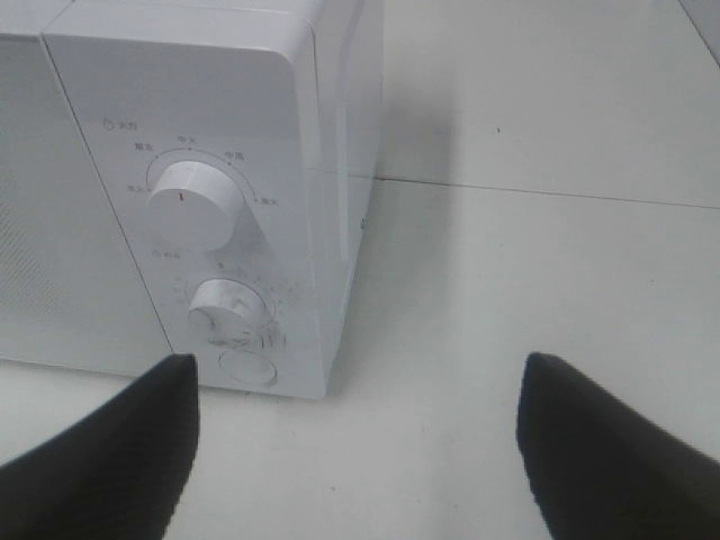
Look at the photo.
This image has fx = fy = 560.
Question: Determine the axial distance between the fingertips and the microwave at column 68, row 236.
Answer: 17.0 cm

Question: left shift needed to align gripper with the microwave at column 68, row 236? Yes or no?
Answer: Yes

